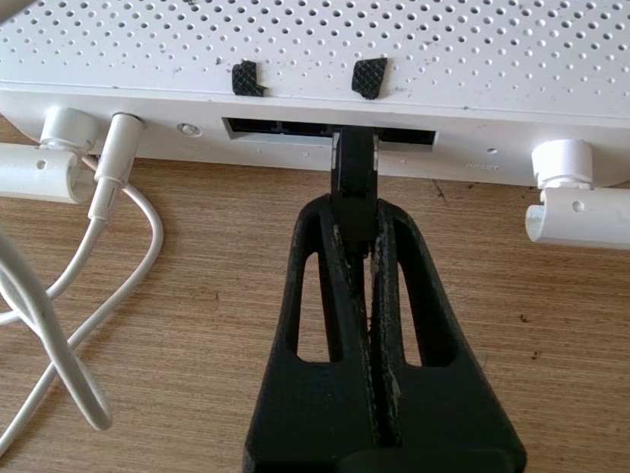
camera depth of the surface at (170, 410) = 0.145 m.
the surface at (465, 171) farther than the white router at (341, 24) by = 0.023 m.
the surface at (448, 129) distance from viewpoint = 0.124 m.
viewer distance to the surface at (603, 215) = 0.118 m.
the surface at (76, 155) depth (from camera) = 0.135 m.
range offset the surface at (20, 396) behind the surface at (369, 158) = 0.031 m.
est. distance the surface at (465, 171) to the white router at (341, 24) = 0.056 m.
